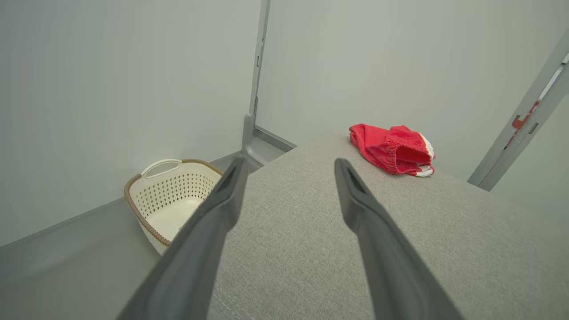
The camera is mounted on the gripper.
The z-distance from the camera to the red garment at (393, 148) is 39.3 centimeters.
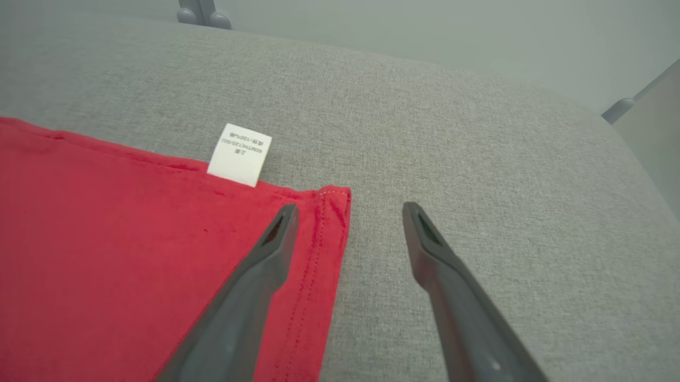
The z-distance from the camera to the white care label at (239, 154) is 14.3 centimeters.
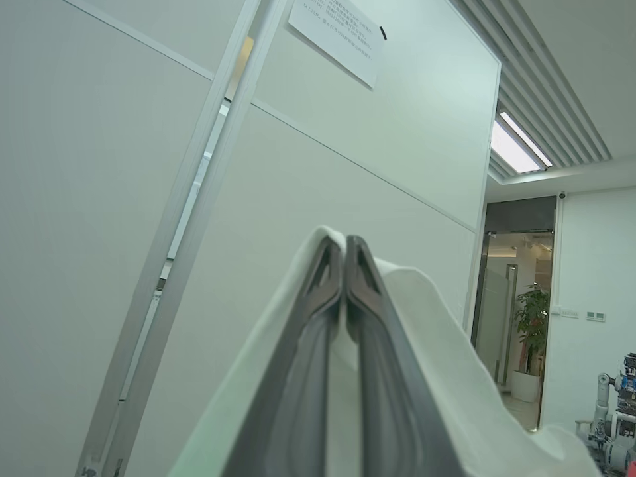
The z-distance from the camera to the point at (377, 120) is 94.7 centimeters.
